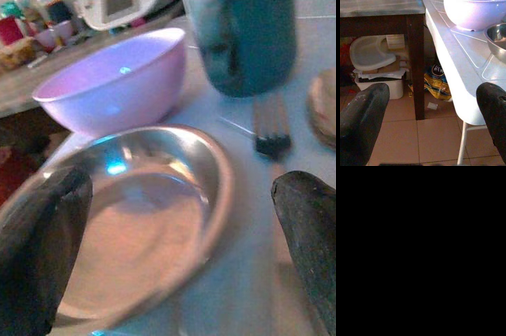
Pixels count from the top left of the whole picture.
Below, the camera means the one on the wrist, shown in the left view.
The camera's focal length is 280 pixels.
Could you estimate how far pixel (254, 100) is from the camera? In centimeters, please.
21.6

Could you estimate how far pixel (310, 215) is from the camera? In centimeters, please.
7.4

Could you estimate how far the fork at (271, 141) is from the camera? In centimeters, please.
16.8

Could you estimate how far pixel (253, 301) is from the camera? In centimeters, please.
10.8

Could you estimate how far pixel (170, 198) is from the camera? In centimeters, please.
16.5

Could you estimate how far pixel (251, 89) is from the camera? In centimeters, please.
20.9

